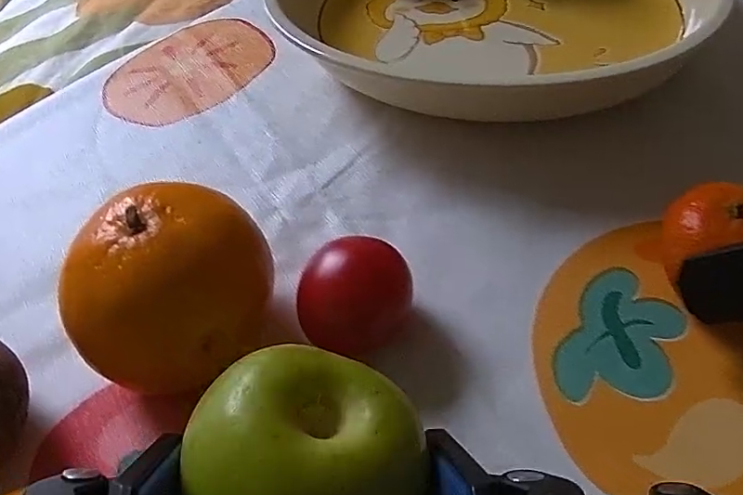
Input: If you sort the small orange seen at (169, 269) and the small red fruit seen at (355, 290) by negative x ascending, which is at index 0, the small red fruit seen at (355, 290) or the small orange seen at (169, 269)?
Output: the small red fruit
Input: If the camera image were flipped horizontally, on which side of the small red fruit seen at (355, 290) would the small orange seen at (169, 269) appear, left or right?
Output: right
